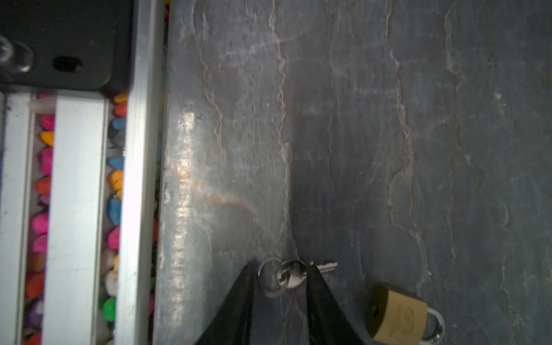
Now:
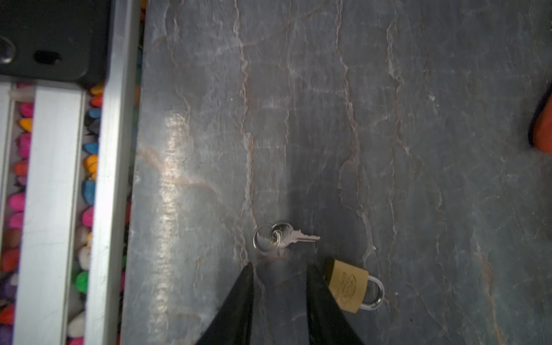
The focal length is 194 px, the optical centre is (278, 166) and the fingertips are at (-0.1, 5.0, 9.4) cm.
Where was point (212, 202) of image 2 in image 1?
[248, 222]
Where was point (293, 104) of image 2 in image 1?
[337, 108]
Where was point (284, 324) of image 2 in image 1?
out of view
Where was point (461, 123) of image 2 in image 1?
[532, 126]
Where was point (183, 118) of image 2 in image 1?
[215, 127]
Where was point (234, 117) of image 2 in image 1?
[270, 125]
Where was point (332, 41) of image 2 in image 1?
[381, 33]
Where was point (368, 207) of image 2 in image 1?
[423, 226]
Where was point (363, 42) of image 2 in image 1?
[417, 32]
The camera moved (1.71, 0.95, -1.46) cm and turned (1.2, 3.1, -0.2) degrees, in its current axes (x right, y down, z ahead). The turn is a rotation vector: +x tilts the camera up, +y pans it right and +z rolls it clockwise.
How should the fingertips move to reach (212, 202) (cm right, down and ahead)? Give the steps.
In image 1: (248, 222)
Lens distortion: small
With the camera's turn undone = (248, 222) rotated by (-1.2, -3.1, 0.2) degrees = (237, 227)
Shift in x = 237 − 212 = 25 px
Pixels from centre = 237 − 278 = -41 px
Depth = (focal length × move right − pixels from centre × move ahead) ÷ shift = (194 × 1.71 − (-41) × (-1.46)) ÷ 25 = (331.74 − 59.86) ÷ 25 = 271.88 ÷ 25 = 10.9 cm
Right of the camera = (x − centre x) × depth ÷ focal length = (212 − 278) × 10.9 ÷ 194 = -3.7 cm
Down from the camera = (y − centre y) × depth ÷ focal length = (202 − 166) × 10.9 ÷ 194 = 2.0 cm
From the fingertips = (right, down, depth) − fingertips = (-3.7, 2.0, 10.9) − (-0.1, 5.0, 9.4) = (-3.6, -3.0, 1.5) cm
Is that point where the fingertips would close? no
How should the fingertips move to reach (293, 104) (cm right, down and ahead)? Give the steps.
In image 1: (337, 108)
Lens distortion: small
With the camera's turn undone = (337, 108) rotated by (-1.2, -3.1, 0.2) degrees = (326, 113)
Shift in x = 326 − 293 = 33 px
Pixels from centre = 326 − 278 = 48 px
Depth = (focal length × move right − pixels from centre × move ahead) ÷ shift = (194 × 1.71 − 48 × (-1.46)) ÷ 33 = (331.74 − (-70.08)) ÷ 33 = 401.82 ÷ 33 = 12.2 cm
Right of the camera ≈ 0.9 cm
Down from the camera ≈ -3.6 cm
From the fingertips = (right, down, depth) − fingertips = (0.9, -3.6, 12.2) − (-0.1, 5.0, 9.4) = (1.0, -8.6, 2.8) cm
Is that point where the fingertips would close? no
